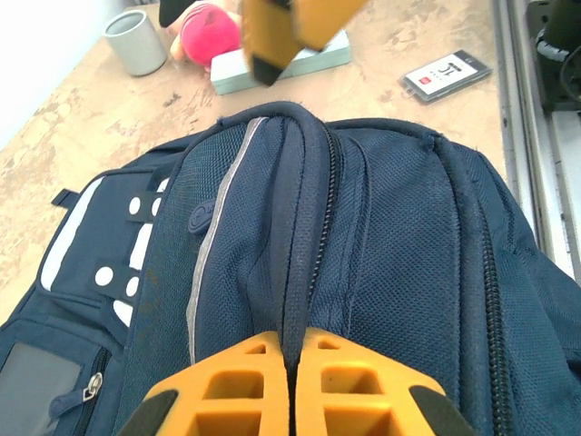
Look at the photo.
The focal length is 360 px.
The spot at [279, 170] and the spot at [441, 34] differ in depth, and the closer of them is the spot at [279, 170].
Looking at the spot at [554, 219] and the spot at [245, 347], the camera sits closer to the spot at [245, 347].
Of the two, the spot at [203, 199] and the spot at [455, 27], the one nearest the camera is the spot at [203, 199].
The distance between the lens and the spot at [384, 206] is 10.6 cm.
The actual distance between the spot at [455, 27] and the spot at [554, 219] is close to 31.4 cm.
